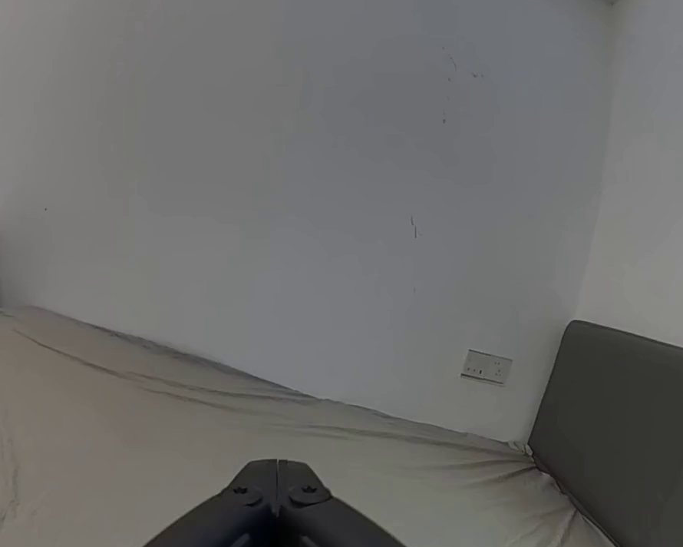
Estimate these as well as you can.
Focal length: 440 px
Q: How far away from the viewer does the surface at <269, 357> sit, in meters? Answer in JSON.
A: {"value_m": 1.46}
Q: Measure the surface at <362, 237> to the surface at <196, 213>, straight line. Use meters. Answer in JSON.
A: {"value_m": 0.57}
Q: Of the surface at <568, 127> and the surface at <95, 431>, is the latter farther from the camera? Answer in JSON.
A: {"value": false}
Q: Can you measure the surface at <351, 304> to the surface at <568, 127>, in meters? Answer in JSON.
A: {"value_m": 1.06}
